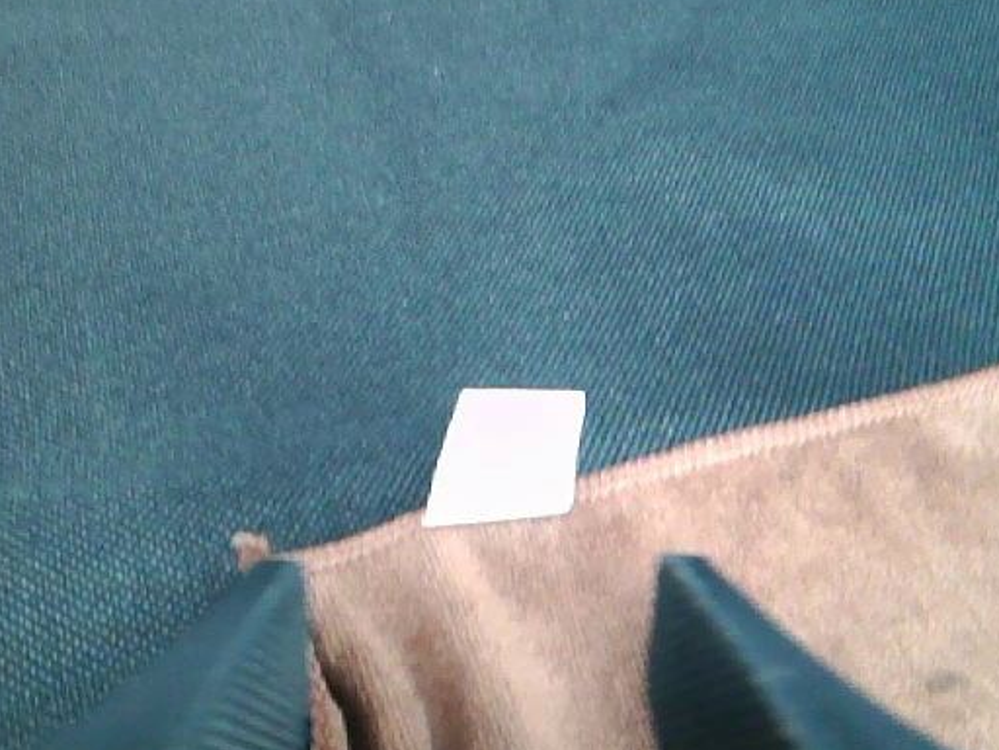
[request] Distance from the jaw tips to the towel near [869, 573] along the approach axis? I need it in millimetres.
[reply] 63
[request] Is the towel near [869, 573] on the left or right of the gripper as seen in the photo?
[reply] right
